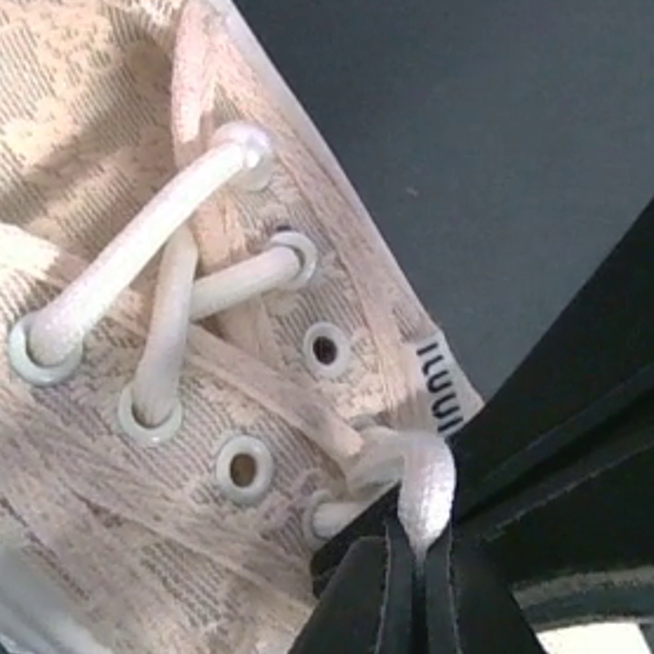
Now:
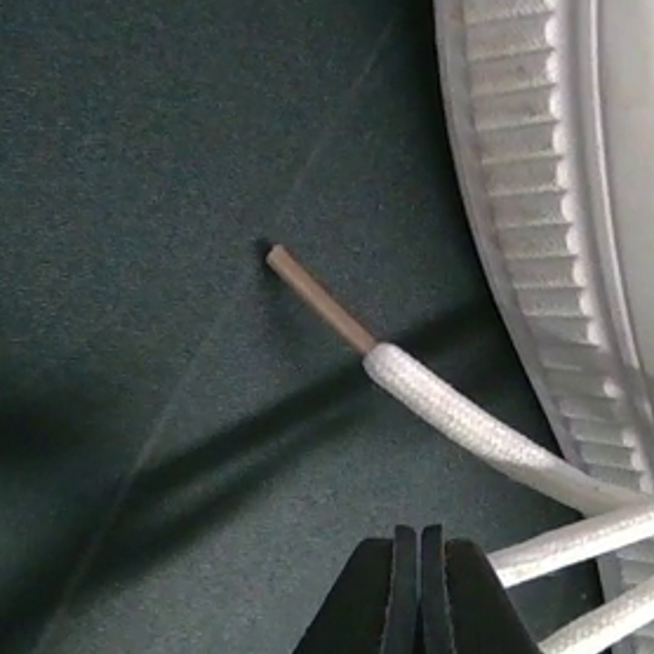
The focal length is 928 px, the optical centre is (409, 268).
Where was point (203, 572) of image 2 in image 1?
out of view
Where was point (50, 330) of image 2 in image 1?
out of view
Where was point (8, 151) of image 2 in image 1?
out of view
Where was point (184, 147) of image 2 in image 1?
out of view
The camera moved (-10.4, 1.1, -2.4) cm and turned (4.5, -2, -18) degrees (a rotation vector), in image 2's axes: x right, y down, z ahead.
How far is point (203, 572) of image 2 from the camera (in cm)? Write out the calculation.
Match in image 1: out of view, so can't triangulate
Depth by eye ≈ 11.3 cm
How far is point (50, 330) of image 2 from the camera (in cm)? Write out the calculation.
Match in image 1: out of view, so can't triangulate
Depth by eye ≈ 10.1 cm
